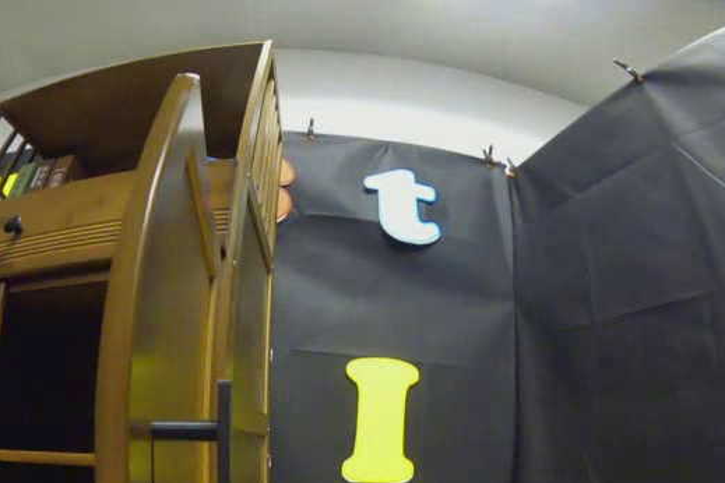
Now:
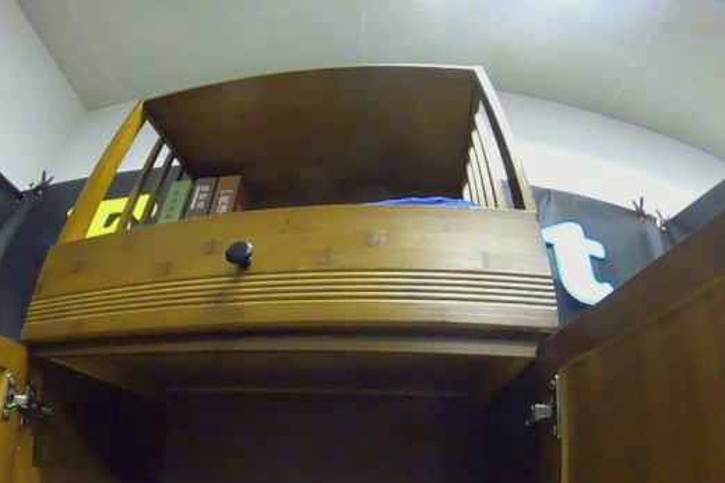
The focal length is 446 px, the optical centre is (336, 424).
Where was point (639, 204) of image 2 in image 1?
[488, 152]
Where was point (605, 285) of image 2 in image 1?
[430, 225]
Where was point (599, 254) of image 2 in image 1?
[429, 198]
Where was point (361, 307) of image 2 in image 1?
[81, 252]
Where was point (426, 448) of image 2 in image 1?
hidden
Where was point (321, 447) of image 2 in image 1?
hidden
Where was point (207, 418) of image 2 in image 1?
[37, 360]
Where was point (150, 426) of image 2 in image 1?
out of view
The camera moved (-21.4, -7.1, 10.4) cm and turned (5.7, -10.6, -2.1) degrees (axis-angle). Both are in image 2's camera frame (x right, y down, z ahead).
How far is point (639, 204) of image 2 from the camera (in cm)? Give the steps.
In image 1: (488, 152)
Lens distortion: too large to triangulate
Depth ≈ 98.3 cm
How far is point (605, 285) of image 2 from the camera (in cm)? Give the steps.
In image 1: (430, 225)
Lens distortion: too large to triangulate
Depth ≈ 92.4 cm
